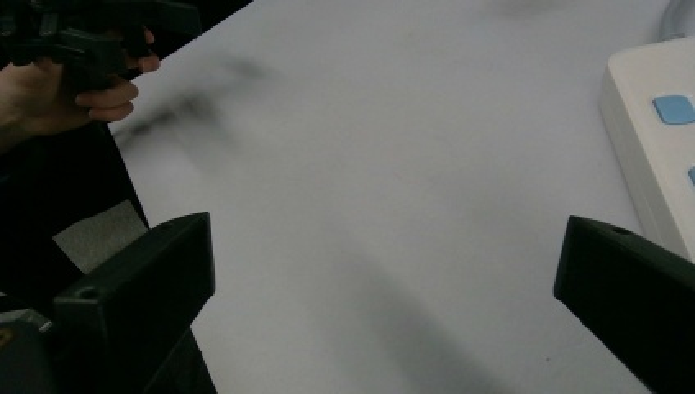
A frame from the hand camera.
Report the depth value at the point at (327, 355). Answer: Roughly 16.7 centimeters from the viewpoint.
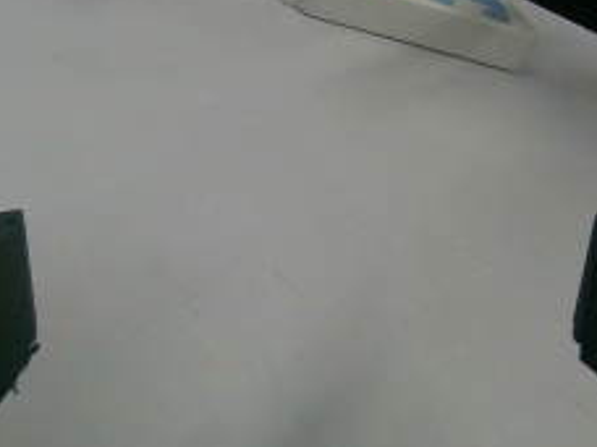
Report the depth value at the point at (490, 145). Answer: Roughly 31.7 centimeters from the viewpoint.
